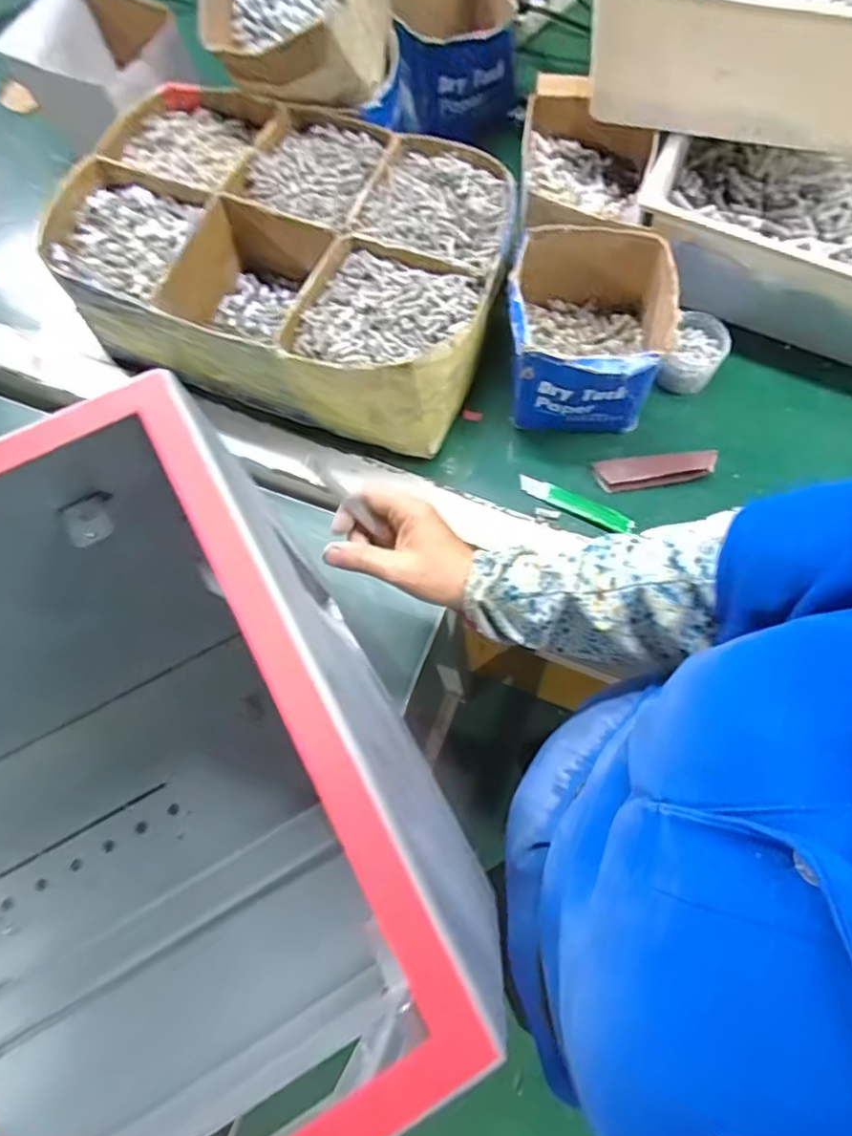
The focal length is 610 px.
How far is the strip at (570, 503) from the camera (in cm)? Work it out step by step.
Opposite edges: (519, 481), (632, 530)
True size ≈ 12.0 cm
Size in the image = √((632 − 519)² + (530 − 481)²) = 123 px
Distance from the camera = focal length × true size / size in the image = 610 × 12.0 / 123 = 59.5 cm
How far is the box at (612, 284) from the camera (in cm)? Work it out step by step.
Opposite edges: (592, 225), (592, 433)
True size ≈ 19.9 cm
Size in the image = 433 − 225 = 208 px
Distance from the camera = focal length × true size / size in the image = 610 × 19.9 / 208 = 58.4 cm
